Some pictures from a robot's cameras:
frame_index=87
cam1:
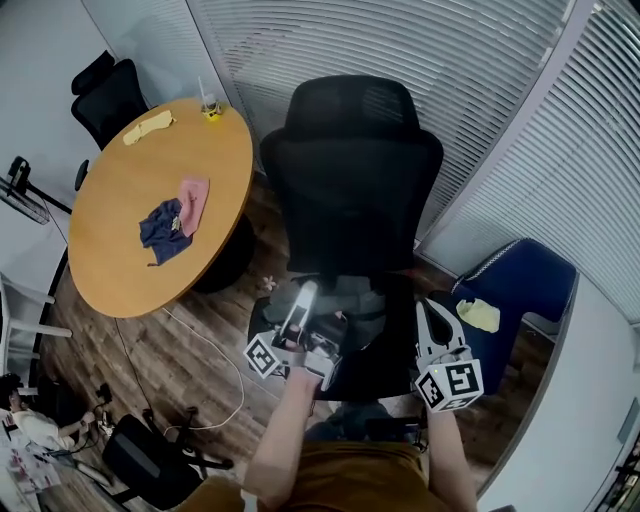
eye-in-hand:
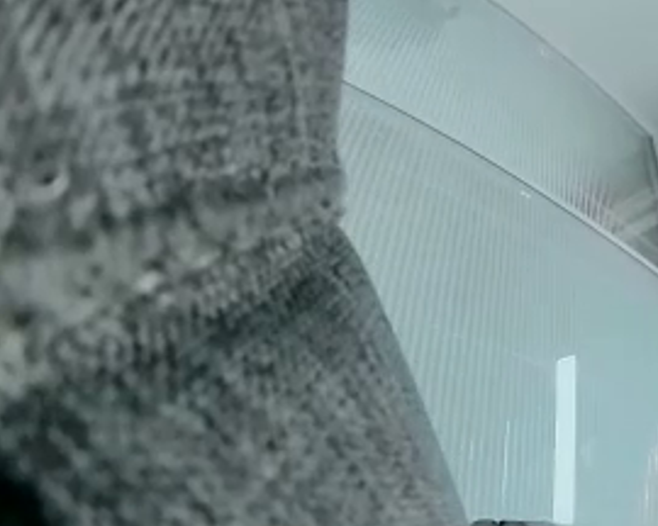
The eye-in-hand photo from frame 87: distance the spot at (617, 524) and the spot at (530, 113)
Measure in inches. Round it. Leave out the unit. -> 53
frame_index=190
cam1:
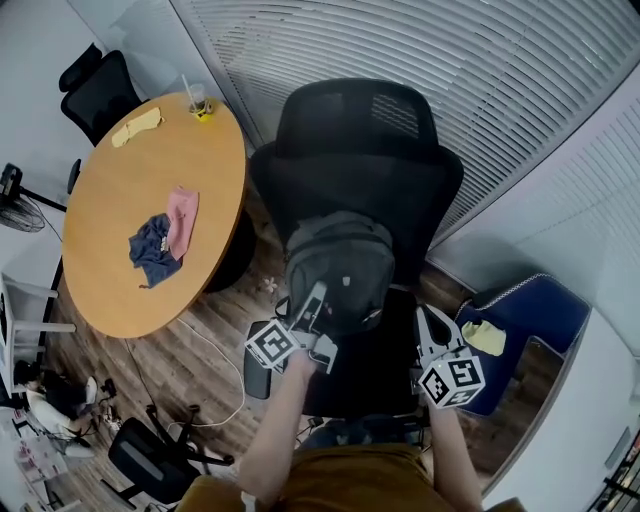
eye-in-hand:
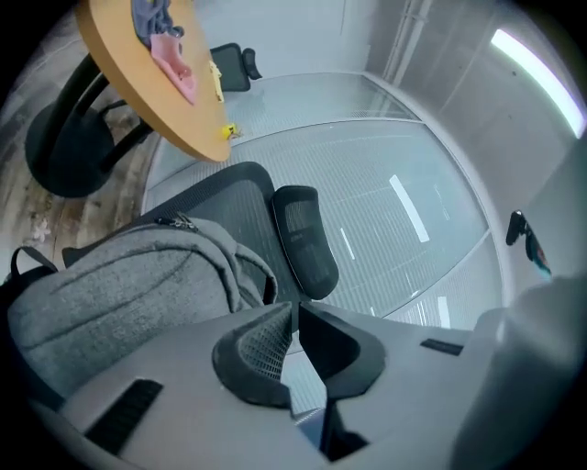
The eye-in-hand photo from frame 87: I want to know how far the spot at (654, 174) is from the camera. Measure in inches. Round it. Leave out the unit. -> 53
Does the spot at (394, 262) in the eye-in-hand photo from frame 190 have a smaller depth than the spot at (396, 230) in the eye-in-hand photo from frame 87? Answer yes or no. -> yes
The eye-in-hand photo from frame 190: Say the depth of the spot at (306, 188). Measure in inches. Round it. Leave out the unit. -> 13
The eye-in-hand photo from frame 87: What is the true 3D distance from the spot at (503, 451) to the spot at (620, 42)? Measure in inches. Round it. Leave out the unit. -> 80
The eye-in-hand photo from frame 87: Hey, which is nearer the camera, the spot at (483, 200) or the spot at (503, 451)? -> spot at (503, 451)
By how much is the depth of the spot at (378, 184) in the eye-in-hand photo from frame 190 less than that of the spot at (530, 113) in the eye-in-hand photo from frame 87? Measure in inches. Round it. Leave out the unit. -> 21
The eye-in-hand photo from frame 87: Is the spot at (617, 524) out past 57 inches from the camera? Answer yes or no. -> no
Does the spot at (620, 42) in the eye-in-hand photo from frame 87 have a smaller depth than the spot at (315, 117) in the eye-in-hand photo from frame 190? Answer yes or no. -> no
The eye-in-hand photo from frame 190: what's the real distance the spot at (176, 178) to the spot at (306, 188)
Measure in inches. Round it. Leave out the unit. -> 33
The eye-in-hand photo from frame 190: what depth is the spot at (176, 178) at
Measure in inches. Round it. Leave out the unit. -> 26
